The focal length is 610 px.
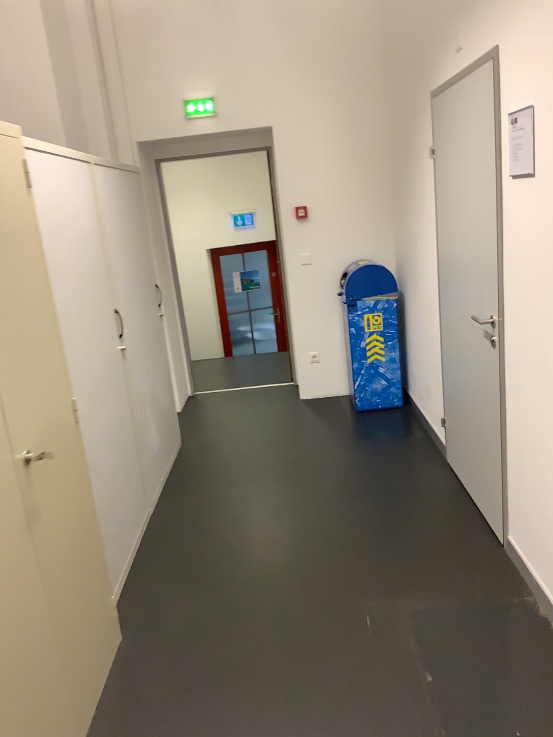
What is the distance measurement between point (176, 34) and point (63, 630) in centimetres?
401

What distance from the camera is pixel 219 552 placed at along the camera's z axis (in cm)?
289

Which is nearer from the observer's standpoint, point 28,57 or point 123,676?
point 123,676

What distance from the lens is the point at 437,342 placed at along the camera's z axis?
333 centimetres

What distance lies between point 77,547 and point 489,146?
6.77 ft

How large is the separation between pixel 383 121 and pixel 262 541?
3.16 m

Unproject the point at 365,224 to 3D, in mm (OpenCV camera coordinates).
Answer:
(693, -1040, 4688)

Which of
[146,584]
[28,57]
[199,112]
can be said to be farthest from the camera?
[199,112]

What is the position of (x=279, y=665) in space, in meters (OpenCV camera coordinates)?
(0.01, 1.07, 2.15)

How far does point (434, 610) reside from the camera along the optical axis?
7.66ft

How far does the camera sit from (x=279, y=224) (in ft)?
15.4

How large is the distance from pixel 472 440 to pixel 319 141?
2.62 meters

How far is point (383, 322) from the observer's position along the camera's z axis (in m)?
4.39

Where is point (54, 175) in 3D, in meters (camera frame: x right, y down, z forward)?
(-0.85, -0.71, 2.37)

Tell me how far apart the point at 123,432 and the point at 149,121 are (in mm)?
2554

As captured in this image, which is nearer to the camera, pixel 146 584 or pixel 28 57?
pixel 146 584

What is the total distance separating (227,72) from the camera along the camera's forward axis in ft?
14.5

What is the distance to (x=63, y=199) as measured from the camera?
244 cm

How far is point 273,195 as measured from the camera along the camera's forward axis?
183 inches

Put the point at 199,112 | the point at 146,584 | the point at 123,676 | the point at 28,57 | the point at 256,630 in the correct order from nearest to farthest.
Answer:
the point at 123,676 → the point at 256,630 → the point at 146,584 → the point at 28,57 → the point at 199,112

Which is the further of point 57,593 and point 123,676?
point 123,676

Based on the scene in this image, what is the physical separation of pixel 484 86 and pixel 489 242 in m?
0.59

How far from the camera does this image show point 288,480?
3559 mm
